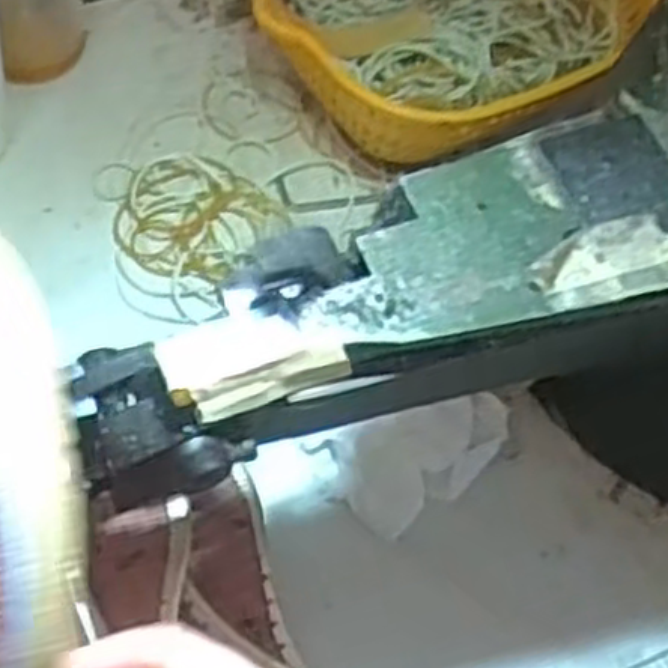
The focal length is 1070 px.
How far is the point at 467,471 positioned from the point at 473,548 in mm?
37

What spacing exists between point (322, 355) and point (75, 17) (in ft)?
1.118

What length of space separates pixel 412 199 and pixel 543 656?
0.779 feet

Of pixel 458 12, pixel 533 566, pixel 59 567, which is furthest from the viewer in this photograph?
pixel 458 12

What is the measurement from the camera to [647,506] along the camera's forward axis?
1.771 ft

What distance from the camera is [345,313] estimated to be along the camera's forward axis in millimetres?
351

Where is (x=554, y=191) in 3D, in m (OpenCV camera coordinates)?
(0.076, -0.050, 0.384)

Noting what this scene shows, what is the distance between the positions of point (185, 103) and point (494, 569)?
0.990ft

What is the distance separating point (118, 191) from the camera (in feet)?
1.871

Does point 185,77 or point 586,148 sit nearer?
point 586,148

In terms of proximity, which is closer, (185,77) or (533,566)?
(533,566)

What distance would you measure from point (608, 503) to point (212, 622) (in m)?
0.205

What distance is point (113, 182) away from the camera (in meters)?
0.573

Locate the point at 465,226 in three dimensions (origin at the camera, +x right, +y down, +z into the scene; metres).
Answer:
(0.045, -0.037, 0.373)

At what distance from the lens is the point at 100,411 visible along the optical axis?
349 mm

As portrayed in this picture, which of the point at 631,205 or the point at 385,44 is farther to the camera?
the point at 385,44

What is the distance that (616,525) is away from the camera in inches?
20.76

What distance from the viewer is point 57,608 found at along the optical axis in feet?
0.751

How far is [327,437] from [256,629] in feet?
0.333

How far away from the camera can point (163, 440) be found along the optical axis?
33.8cm

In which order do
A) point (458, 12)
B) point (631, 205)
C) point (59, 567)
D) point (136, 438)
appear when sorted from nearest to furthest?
point (59, 567), point (136, 438), point (631, 205), point (458, 12)

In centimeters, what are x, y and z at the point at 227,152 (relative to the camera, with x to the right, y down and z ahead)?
(-5.9, -10.1, 59.1)

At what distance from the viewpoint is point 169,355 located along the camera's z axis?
1.099ft
